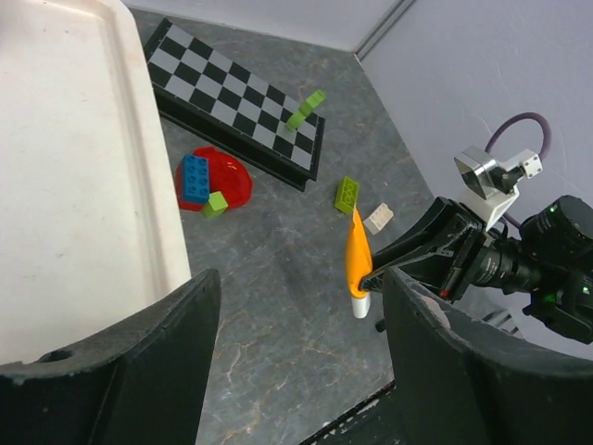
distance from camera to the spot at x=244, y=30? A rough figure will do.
That's 0.80 m.

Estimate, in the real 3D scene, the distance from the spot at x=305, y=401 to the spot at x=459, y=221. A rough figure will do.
Roughly 0.30 m.

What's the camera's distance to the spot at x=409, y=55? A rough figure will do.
Depth: 0.95 m.

